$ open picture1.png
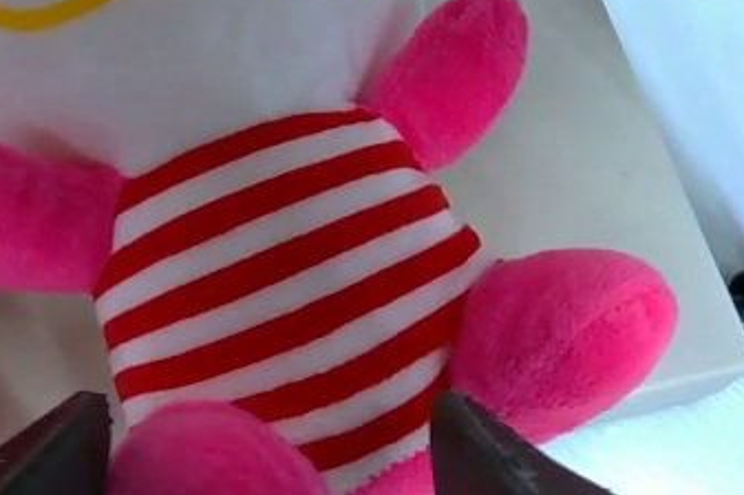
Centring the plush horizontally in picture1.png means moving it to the right.
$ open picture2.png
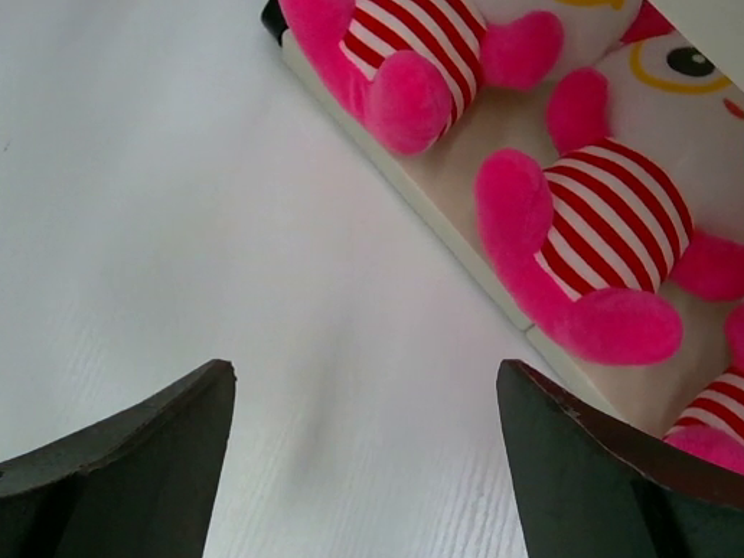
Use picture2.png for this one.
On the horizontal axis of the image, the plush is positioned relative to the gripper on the right.
